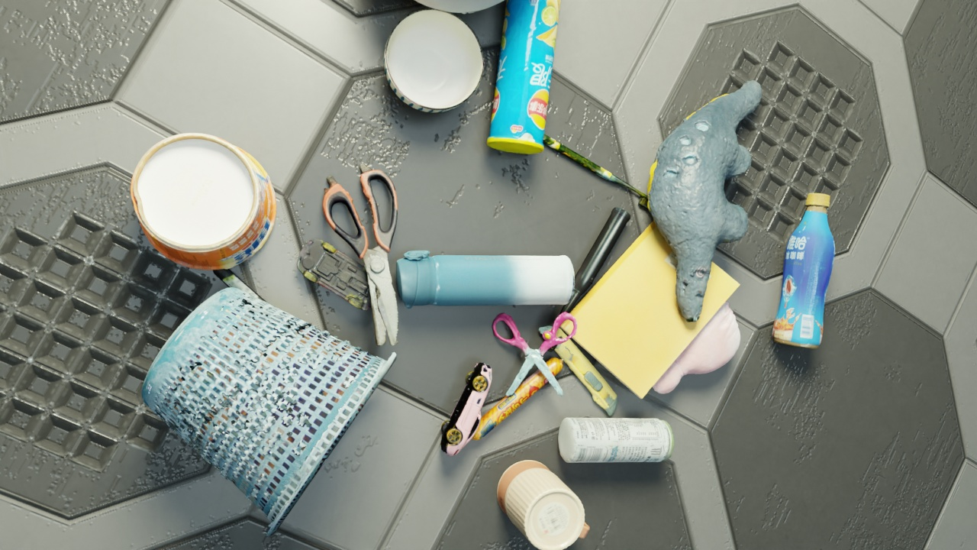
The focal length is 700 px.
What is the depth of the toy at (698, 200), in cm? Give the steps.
Edges: (716, 97), (692, 322)
True size across the view ≈ 30.0 cm
Size in pixels = √((716 - 692)² + (322 - 97)²) = 226 px
Distance from the camera = focal length × true size / size in pixels = 700 × 30.0 / 226 = 92.9 cm
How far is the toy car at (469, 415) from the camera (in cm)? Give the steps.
Edges: (490, 366), (445, 453)
True size across the view ≈ 12.2 cm
Size in pixels = √((490 - 445)² + (453 - 366)²) = 98 px
Distance from the camera = focal length × true size / size in pixels = 700 × 12.2 / 98 = 87.1 cm
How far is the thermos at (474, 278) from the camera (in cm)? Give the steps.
Edges: (397, 278), (574, 278)
True size across the view ≈ 21.9 cm
Size in pixels = 574 - 397 = 177 px
Distance from the camera = focal length × true size / size in pixels = 700 × 21.9 / 177 = 86.6 cm
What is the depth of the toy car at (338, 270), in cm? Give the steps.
Edges: (299, 254), (369, 296)
True size across the view ≈ 9.8 cm
Size in pixels = √((369 - 299)² + (296 - 254)²) = 82 px
Distance from the camera = focal length × true size / size in pixels = 700 × 9.8 / 82 = 83.7 cm
